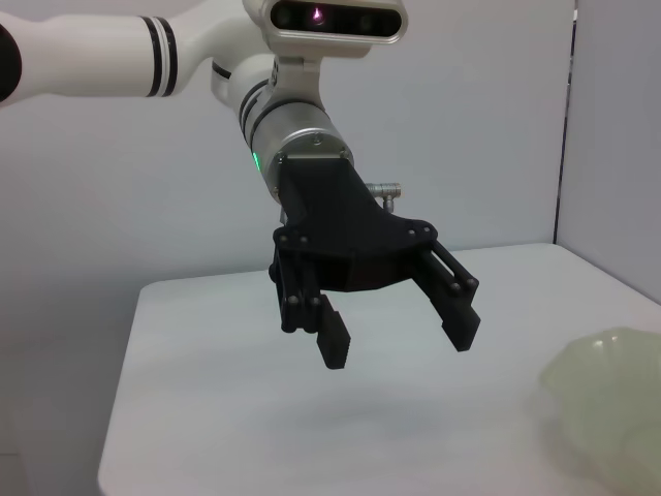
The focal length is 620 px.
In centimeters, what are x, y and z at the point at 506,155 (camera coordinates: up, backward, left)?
(13.1, -87.2, -23.5)

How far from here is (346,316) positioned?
2.348ft

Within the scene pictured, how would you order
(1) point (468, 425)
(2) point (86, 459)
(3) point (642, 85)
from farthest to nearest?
(2) point (86, 459) → (3) point (642, 85) → (1) point (468, 425)

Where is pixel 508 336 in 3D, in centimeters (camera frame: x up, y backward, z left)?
(-9.2, -66.2, -18.1)

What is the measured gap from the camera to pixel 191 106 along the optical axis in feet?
2.550

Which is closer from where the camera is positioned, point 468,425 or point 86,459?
point 468,425

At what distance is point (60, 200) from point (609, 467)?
672 mm

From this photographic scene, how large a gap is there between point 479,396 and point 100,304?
528 millimetres

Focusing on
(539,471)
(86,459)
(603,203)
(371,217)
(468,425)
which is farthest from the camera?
(86,459)

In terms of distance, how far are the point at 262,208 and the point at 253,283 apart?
0.103 m

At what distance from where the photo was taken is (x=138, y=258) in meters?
0.830

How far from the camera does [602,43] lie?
77.3 cm

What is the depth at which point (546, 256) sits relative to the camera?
87.4cm

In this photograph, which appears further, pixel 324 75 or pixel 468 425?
pixel 324 75

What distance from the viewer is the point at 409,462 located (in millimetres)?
477

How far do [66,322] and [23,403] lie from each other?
5.54 inches

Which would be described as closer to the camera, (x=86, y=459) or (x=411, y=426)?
(x=411, y=426)

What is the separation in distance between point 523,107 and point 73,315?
663mm

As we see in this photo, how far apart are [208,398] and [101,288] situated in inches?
13.47

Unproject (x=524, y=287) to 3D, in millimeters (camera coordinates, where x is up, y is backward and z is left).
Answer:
(-48, -781, -232)

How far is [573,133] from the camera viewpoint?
856 mm

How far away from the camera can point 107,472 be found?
475mm

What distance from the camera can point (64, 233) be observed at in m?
0.800
